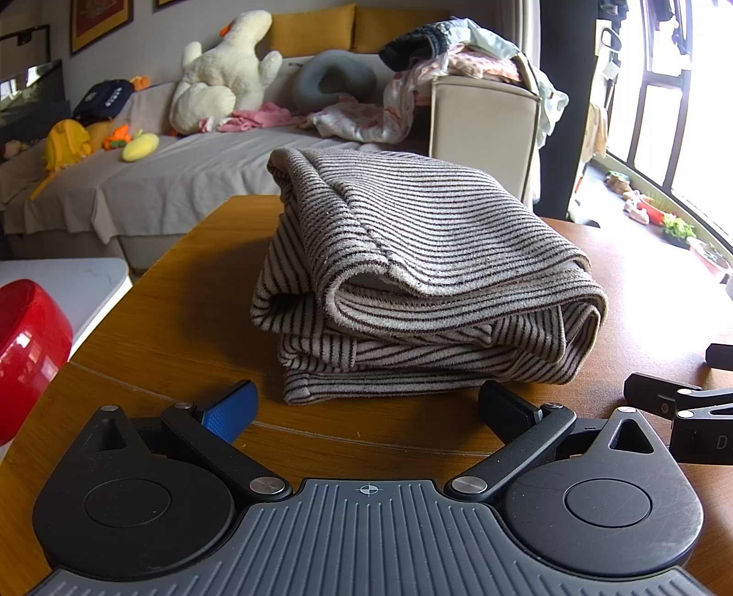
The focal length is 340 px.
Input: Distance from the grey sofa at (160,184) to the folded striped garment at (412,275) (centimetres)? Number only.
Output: 102.4
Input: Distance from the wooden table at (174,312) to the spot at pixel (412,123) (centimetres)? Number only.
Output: 75.0
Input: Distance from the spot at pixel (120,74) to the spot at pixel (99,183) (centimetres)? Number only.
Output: 116.5
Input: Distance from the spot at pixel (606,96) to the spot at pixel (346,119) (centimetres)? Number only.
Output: 374.2
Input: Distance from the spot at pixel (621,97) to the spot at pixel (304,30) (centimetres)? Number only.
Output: 341.5
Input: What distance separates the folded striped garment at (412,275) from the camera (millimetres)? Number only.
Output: 110
